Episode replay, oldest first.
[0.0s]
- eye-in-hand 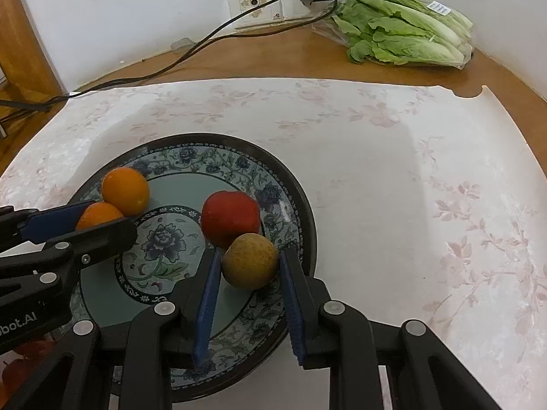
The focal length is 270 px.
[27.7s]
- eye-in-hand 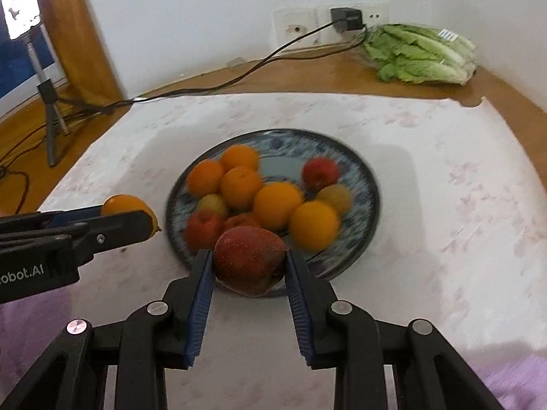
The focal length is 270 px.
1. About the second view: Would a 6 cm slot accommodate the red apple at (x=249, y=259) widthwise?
yes
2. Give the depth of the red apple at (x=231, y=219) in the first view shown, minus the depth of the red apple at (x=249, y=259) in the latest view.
2.7 cm
